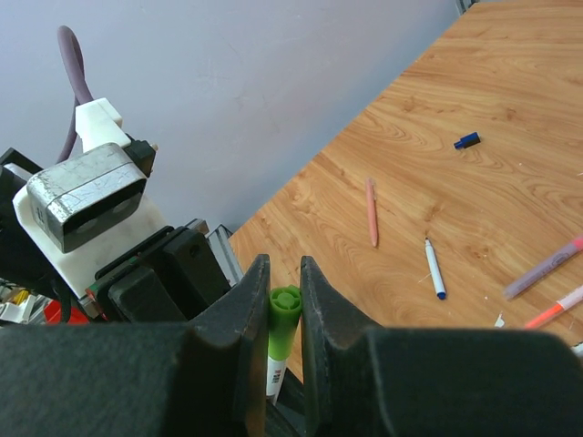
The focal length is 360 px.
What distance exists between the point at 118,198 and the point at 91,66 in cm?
54.5

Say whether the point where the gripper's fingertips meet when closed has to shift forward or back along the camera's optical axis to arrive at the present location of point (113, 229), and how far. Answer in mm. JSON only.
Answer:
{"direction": "forward", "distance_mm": 34}

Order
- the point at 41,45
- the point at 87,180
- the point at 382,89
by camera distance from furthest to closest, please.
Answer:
the point at 382,89, the point at 41,45, the point at 87,180

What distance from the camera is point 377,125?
0.670m

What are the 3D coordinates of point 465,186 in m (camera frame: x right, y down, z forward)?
(0.233, -0.040, 0.467)

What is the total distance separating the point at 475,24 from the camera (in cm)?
67.3

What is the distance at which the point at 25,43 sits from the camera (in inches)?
21.05

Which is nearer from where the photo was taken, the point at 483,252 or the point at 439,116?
the point at 483,252

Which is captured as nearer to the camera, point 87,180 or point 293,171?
point 87,180

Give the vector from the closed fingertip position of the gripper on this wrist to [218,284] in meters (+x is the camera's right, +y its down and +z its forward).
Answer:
(-0.033, 0.019, 0.050)

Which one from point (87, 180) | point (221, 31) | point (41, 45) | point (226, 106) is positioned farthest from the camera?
point (226, 106)

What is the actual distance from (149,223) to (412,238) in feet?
1.193

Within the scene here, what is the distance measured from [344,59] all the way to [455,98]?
0.254 meters

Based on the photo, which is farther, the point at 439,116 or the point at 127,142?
the point at 439,116

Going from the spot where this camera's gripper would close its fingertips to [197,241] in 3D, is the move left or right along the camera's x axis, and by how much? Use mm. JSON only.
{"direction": "left", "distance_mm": 44}

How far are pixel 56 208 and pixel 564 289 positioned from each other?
0.405 meters

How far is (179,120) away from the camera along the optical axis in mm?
668

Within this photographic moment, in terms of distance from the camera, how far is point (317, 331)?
0.074m

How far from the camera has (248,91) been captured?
69.1 centimetres

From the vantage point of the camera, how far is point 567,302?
1.030 feet

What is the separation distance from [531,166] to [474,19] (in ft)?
1.383

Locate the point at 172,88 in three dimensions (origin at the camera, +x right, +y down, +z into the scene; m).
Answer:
(-0.211, -0.231, 0.639)

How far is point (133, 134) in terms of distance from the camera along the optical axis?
649mm

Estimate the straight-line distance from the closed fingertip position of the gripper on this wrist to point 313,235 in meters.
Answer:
0.445

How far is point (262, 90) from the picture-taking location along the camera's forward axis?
2.296 feet

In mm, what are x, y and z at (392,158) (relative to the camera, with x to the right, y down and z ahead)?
(171, -95, 588)

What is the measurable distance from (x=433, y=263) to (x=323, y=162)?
0.345m
